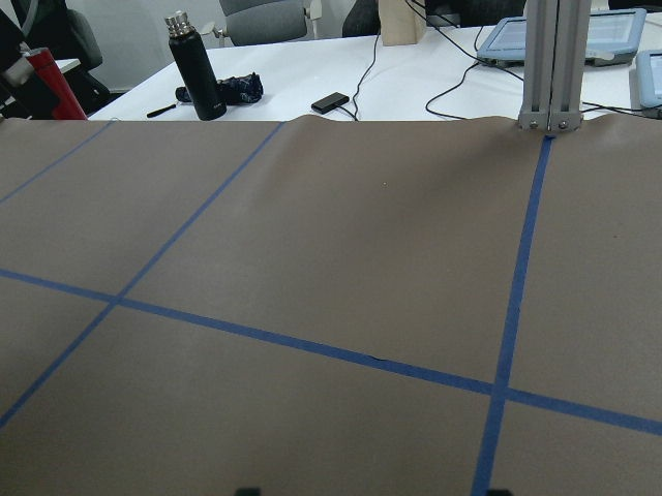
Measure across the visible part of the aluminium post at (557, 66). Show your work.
Physical size: about 6.2 cm
Opposite edges: (525, 64), (583, 68)
Apparent size = sqrt((583 - 525)^2 + (68 - 64)^2) = 58 px
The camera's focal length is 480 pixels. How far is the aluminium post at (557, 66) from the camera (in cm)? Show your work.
Depth = focal length * physical size / apparent size = 480 * 6.2 / 58 = 51.3 cm
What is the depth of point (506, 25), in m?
1.102
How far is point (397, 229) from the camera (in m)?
0.510
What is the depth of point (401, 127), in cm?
68.1
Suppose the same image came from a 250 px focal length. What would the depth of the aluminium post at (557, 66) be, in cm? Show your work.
Depth = focal length * physical size / apparent size = 250 * 6.2 / 58 = 26.7 cm
